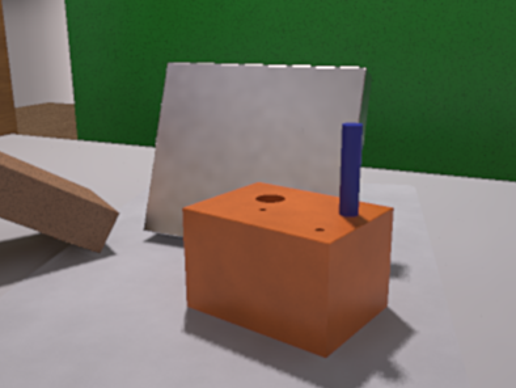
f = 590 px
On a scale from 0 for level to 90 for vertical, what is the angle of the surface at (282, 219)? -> 0 deg
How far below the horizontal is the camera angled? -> 16 deg
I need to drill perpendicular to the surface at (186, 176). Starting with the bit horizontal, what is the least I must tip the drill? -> 21 deg
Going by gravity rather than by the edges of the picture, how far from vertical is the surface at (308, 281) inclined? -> 0 deg
